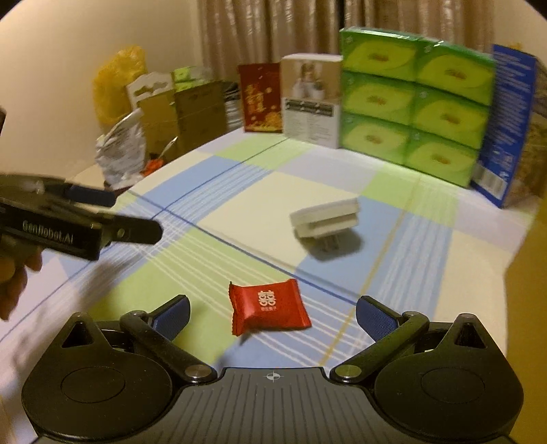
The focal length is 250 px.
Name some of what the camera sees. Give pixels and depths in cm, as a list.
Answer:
- white plug-in night light (325, 220): 24.2 cm
- red candy packet (268, 307): 20.2 cm
- checked tablecloth (222, 184): 39.5 cm

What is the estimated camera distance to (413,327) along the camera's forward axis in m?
0.075

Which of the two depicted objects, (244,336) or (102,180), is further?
(102,180)

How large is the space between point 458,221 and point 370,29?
0.348 metres

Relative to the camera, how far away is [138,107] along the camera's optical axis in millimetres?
1023

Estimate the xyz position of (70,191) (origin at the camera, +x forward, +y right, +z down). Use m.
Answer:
(0.188, -0.195, -0.043)

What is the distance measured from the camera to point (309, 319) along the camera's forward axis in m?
0.209

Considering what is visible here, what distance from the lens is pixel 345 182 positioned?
0.383m

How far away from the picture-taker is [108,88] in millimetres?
1035

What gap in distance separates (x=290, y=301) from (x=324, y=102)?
0.392 metres

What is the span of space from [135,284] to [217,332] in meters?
0.114

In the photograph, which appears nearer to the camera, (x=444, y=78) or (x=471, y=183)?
(x=444, y=78)

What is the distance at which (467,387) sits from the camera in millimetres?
40

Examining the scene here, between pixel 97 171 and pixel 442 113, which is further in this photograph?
pixel 97 171

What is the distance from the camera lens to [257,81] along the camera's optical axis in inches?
18.82

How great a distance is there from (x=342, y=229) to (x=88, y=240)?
215mm

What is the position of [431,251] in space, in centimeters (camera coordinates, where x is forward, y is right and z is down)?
(26.0, 18.7, 1.8)

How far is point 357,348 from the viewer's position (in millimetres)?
187
